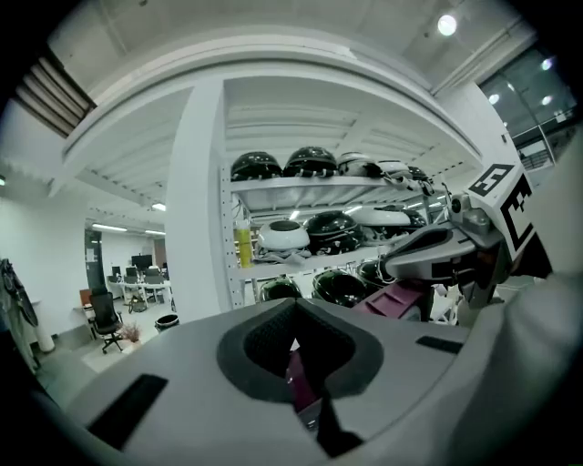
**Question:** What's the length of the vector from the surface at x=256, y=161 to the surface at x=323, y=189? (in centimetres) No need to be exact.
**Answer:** 46cm.

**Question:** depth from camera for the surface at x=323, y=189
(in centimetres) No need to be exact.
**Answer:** 86cm.

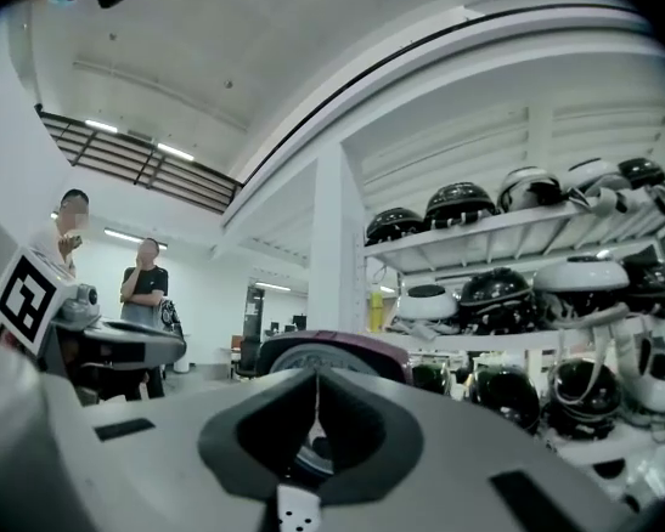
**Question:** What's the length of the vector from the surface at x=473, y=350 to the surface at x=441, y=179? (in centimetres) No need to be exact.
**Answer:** 178cm.

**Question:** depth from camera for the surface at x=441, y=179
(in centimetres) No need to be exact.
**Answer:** 168cm.

